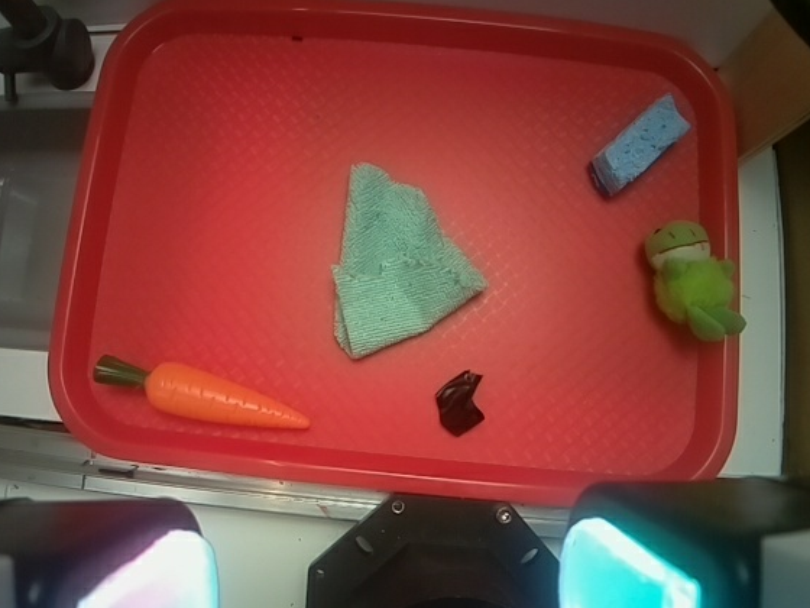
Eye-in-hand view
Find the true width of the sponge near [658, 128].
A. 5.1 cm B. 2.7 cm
B
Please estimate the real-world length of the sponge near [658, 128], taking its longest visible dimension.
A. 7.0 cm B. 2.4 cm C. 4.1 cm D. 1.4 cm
A
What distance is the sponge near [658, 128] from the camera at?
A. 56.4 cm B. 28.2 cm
B
